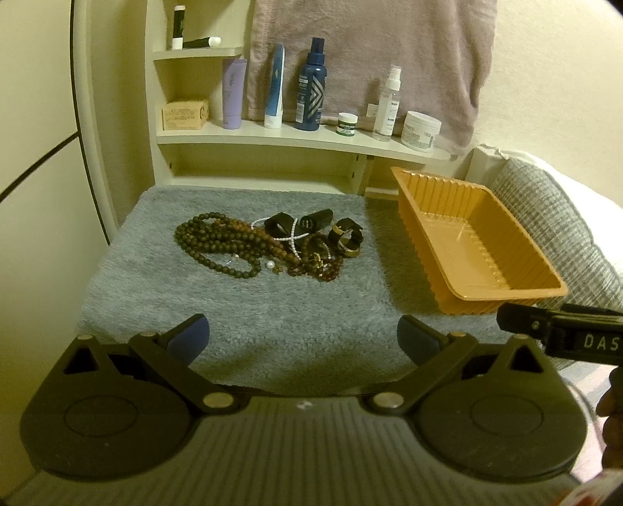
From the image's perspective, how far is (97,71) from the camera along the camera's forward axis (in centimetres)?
33.7

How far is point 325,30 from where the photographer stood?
0.350 meters

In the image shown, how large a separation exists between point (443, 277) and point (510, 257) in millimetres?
199

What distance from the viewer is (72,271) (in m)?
0.397

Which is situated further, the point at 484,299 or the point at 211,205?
the point at 211,205

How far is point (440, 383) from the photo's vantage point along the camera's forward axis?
0.208 ft

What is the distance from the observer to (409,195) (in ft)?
1.235

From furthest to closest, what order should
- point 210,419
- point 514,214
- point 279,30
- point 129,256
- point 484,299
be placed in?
point 514,214
point 279,30
point 129,256
point 484,299
point 210,419

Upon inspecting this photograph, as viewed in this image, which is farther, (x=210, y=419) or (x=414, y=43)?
(x=414, y=43)

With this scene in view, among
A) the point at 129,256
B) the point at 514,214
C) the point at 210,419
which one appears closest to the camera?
the point at 210,419

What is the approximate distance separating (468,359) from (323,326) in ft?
0.670

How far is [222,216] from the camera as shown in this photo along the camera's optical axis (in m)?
0.334

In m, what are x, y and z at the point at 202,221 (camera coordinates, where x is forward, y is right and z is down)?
(0.343, -0.125, -0.030)

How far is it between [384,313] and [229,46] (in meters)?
0.435

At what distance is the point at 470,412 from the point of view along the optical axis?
0.159ft

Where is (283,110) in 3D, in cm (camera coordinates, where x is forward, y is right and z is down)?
(42.5, -3.3, -21.5)

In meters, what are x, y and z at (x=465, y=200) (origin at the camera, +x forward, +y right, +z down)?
(0.446, 0.281, -0.079)

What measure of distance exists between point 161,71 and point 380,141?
354 millimetres

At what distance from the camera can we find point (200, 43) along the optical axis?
1.020ft

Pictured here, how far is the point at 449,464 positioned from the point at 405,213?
0.388 m

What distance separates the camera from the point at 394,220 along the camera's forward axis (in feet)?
1.390

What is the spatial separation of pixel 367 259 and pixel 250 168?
11.03 inches

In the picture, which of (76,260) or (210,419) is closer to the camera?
(210,419)
